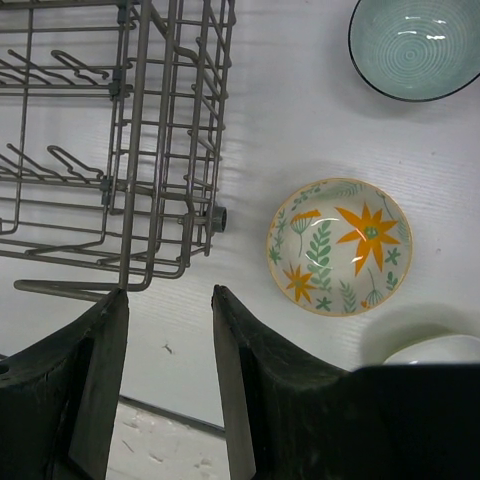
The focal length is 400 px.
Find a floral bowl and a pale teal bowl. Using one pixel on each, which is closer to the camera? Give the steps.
Floral bowl: at (340, 246), depth ≈ 38.2 cm
Pale teal bowl: at (427, 39), depth ≈ 33.9 cm
Depths: 33.9 < 38.2
Closer: pale teal bowl
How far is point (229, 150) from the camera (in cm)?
41.0
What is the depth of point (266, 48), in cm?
39.1
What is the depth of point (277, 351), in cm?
8.4
